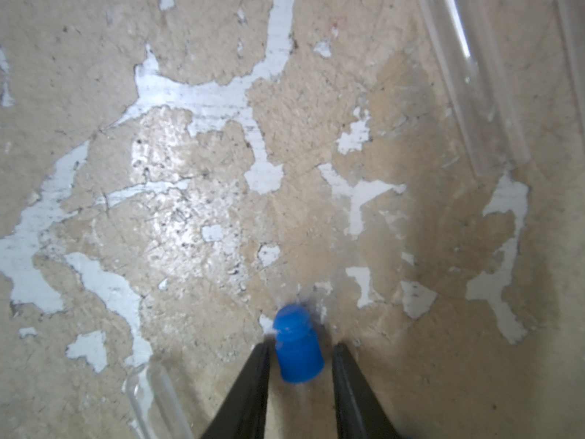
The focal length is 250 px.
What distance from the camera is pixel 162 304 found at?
96 millimetres

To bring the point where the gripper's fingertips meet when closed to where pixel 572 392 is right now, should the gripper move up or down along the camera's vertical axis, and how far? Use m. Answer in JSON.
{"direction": "down", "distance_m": 0.018}

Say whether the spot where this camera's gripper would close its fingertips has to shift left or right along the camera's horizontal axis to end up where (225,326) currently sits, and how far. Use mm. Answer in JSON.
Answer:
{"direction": "left", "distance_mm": 30}

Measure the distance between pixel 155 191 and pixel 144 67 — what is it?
0.039 meters

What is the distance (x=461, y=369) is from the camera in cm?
9.9

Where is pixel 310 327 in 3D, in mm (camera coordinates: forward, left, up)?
(90, -7, -37)

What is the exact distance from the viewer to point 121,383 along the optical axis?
0.328ft

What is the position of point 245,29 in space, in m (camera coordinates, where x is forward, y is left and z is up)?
(0.083, 0.016, 0.060)

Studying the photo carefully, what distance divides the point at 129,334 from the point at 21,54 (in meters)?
0.098

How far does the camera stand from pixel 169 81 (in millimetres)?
86

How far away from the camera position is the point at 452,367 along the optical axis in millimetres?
99

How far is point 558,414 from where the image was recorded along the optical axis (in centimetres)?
10.2

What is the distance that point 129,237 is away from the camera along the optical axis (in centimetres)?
9.2

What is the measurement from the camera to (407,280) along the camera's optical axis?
0.094 m

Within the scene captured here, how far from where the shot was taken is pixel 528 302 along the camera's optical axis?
95 mm

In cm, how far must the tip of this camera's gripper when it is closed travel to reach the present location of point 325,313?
1.9

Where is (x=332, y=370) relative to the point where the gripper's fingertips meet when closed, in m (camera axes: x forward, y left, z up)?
(0.002, -0.012, -0.006)

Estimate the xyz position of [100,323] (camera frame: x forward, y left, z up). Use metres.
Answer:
(0.097, 0.074, -0.037)

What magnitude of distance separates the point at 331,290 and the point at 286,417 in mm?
54

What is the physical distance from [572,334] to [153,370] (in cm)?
17.0

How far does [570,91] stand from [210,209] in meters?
0.136

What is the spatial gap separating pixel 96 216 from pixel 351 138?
0.096m
